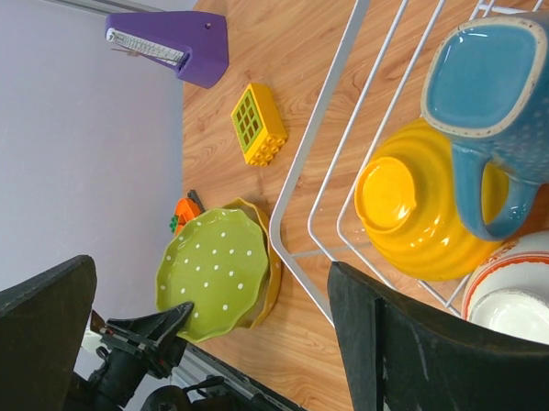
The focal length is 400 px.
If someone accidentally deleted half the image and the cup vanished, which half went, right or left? right
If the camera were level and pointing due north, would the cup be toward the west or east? east
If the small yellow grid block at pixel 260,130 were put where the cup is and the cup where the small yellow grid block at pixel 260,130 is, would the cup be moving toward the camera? no
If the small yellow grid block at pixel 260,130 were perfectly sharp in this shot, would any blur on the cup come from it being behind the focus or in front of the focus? in front of the focus
